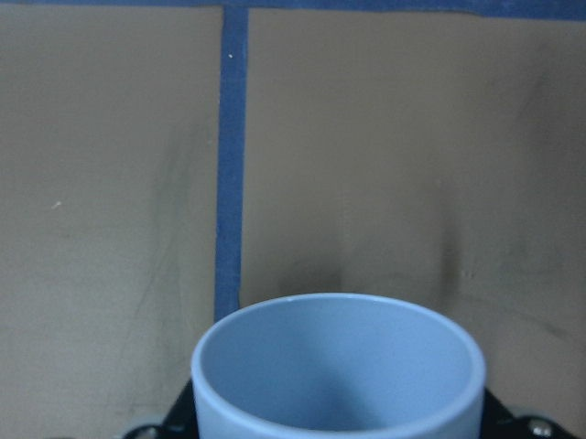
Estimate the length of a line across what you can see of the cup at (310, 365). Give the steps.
Actual size ~ 8.8 cm
Opposite edges: (191, 365), (484, 365)
Apparent size = 484 - 191 = 293 px
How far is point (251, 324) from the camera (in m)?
0.143
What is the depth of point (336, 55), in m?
0.160
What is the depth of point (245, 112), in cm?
16.1
